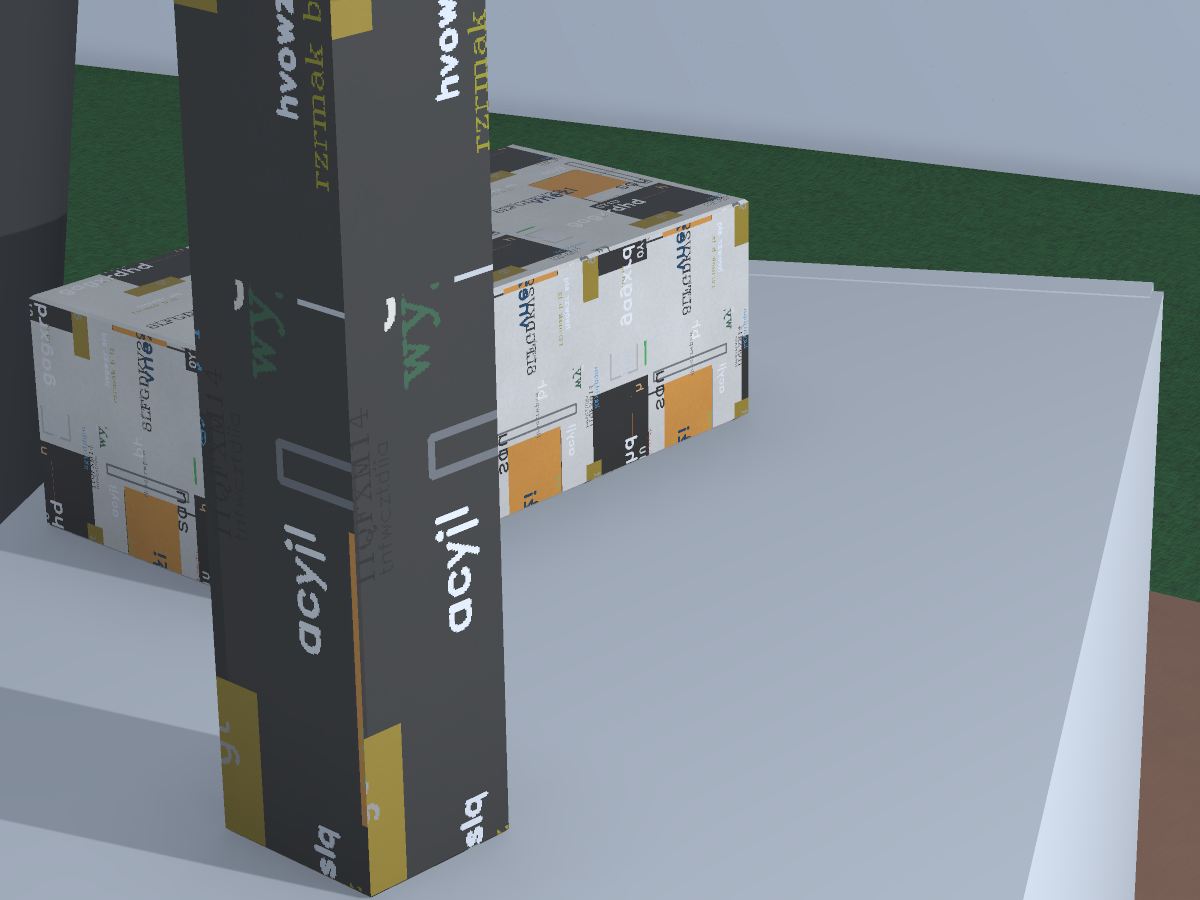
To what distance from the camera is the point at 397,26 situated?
23.94 inches

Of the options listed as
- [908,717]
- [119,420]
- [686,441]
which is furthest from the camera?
[686,441]

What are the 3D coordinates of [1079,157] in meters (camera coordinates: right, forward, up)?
(0.654, 4.543, 0.399)

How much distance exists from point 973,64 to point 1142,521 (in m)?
3.65

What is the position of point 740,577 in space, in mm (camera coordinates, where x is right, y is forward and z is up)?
(34, 808, -31)

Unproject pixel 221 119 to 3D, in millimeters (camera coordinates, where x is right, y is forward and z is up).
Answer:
(-71, 625, 62)

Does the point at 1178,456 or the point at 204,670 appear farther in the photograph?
the point at 1178,456

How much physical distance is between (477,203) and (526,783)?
0.14 metres

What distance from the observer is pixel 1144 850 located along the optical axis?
141.6 cm

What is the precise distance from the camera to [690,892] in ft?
2.17

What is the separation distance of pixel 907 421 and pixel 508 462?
0.13 m

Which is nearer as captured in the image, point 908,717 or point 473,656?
point 473,656

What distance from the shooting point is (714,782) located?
70.6 centimetres

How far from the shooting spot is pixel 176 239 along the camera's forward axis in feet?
14.34

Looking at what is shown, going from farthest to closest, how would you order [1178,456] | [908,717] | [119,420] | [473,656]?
[1178,456]
[119,420]
[908,717]
[473,656]

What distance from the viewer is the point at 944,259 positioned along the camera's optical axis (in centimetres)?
423.9

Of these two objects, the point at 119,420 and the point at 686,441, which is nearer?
the point at 119,420

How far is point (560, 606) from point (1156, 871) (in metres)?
0.67

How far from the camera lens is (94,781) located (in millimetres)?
711

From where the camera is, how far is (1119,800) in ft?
3.15

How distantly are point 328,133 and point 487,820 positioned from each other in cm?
15.5

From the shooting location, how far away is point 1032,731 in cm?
72.6

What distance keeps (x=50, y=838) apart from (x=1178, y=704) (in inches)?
37.15
